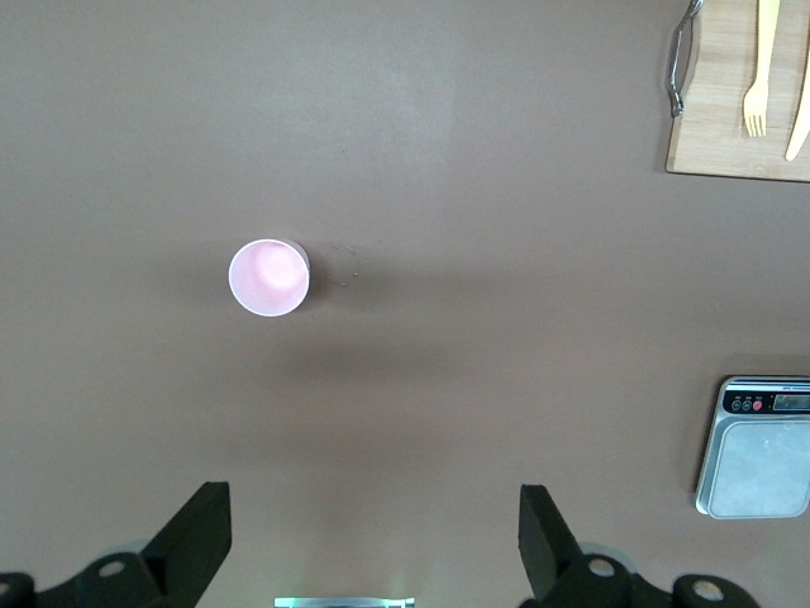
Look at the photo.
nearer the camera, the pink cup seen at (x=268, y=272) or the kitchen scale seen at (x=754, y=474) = pink cup
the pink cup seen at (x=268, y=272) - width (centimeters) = 9
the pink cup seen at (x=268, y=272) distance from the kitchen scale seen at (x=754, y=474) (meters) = 0.67
